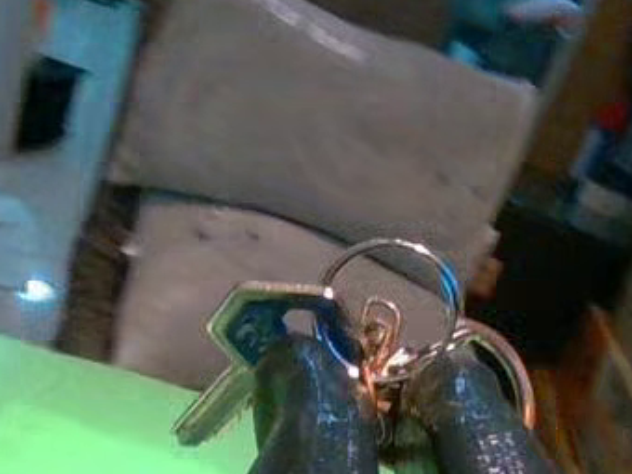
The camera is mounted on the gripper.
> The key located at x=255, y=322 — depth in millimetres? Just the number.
108
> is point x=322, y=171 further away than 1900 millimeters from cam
no
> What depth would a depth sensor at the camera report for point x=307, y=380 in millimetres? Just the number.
85
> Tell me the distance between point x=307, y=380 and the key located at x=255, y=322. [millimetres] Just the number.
25
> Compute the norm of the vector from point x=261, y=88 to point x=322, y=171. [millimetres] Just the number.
106
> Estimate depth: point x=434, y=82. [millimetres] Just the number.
843
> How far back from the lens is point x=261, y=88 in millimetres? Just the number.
797
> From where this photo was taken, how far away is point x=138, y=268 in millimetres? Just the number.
774
